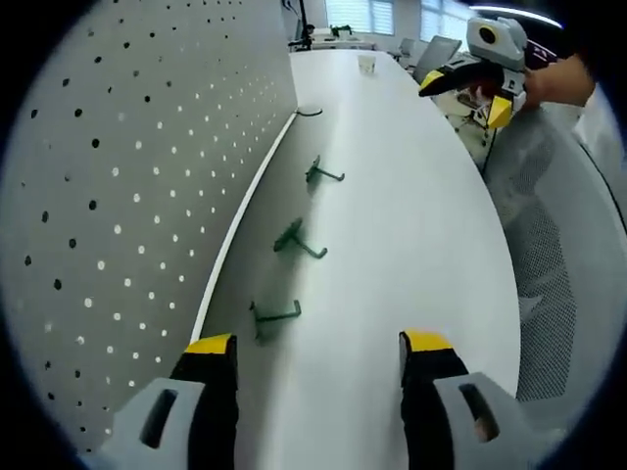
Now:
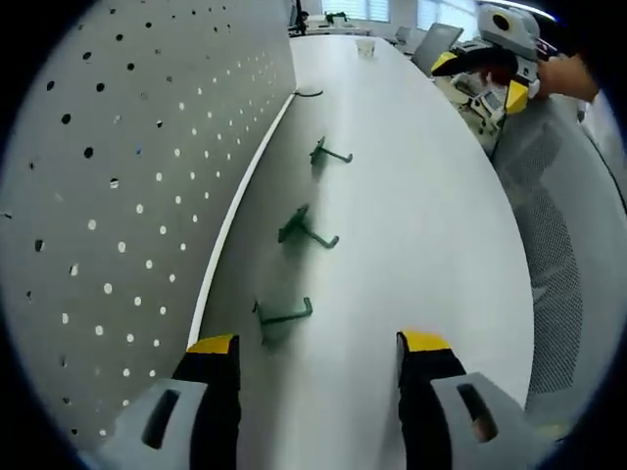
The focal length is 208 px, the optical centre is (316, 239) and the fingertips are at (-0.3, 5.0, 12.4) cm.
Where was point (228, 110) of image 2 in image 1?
[232, 131]
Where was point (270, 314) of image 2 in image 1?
[264, 313]
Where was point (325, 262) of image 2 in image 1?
[315, 270]
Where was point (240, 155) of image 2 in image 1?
[243, 175]
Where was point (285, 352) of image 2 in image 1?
[275, 346]
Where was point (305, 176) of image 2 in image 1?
[300, 193]
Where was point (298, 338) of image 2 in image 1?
[288, 335]
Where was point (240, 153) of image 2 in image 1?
[243, 173]
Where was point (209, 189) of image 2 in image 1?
[214, 204]
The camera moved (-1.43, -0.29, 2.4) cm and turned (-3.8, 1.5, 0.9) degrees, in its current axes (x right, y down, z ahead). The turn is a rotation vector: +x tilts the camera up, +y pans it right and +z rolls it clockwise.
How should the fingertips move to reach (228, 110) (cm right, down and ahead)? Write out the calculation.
In image 1: (232, 131)
Lens distortion: too large to triangulate
Estimated depth ≈ 16.4 cm
Right of the camera ≈ -8.7 cm
Down from the camera ≈ -12.8 cm
From the fingertips = (right, down, depth) - fingertips = (-8.7, -12.8, 16.4) - (-0.3, 5.0, 12.4) = (-8.4, -17.8, 4.0) cm
Between the fingers? no
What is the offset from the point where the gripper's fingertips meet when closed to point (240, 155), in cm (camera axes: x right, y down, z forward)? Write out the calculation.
In image 1: (243, 175)
Lens distortion: too large to triangulate
Estimated depth ≈ 20.7 cm
Right of the camera ≈ -8.5 cm
Down from the camera ≈ -9.3 cm
From the fingertips = (right, down, depth) - fingertips = (-8.5, -9.3, 20.7) - (-0.3, 5.0, 12.4) = (-8.2, -14.3, 8.3) cm
Between the fingers? no
